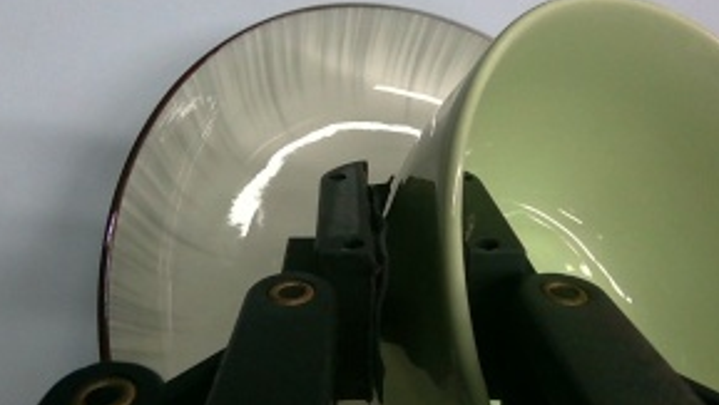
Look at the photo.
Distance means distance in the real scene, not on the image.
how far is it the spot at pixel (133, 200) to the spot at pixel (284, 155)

Roughly 5.5 cm in a straight line.

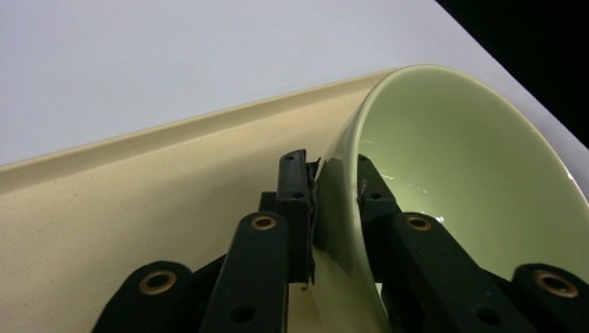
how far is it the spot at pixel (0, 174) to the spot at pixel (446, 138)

Roughly 19.4 cm in a straight line.

